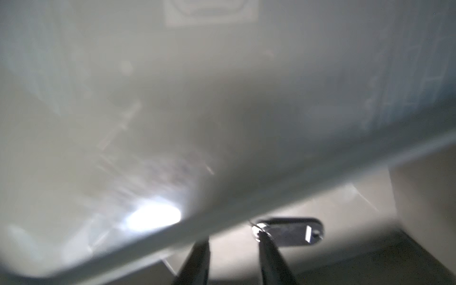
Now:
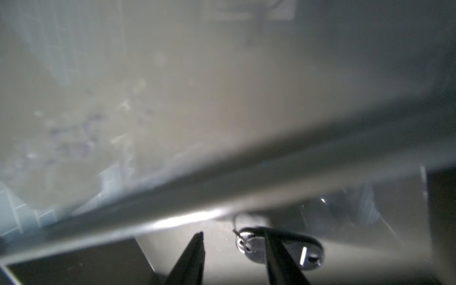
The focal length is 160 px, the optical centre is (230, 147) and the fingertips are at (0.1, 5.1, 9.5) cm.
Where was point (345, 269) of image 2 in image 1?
[341, 235]
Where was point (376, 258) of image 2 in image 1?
[360, 223]
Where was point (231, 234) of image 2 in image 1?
[248, 228]
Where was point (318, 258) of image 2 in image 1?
[320, 233]
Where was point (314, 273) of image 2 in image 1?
[318, 246]
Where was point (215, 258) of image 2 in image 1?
[236, 252]
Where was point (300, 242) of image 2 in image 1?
[305, 223]
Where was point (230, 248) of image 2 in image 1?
[248, 241]
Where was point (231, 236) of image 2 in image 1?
[249, 230]
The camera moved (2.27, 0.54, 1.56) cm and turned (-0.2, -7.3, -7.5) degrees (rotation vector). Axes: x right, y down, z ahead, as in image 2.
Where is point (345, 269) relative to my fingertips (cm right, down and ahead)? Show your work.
Same point in image 1: (341, 235)
Lens distortion: small
With the camera's turn undone = (341, 235) rotated by (0.2, 7.3, 7.5) degrees = (360, 260)
Shift in x = 360 - 345 = 15 px
Pixels from centre = 360 - 230 = 130 px
Depth = (focal length * move right - pixels from centre * move ahead) / shift = (160 * 2.27 - 130 * 1.56) / 15 = (363.2 - 202.8) / 15 = 160.4 / 15 = 10.7 cm
Right of the camera: about 7.7 cm
Down from the camera: about 7.6 cm
Offset = (right, down, depth) - fingertips = (7.7, 7.6, 10.7) - (0.1, 5.1, 9.5) = (7.6, 2.5, 1.2) cm
Would the fingertips close on that exact spot? no
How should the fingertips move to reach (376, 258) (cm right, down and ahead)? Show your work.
Same point in image 1: (360, 223)
Lens distortion: small, but non-square pixels can throw off triangulation
Depth by eye: about 10.0 cm
Right of the camera: about 9.1 cm
Down from the camera: about 6.4 cm
Offset = (right, down, depth) - fingertips = (9.1, 6.4, 10.0) - (0.1, 5.1, 9.5) = (9.0, 1.3, 0.5) cm
Would the fingertips close on that exact spot? no
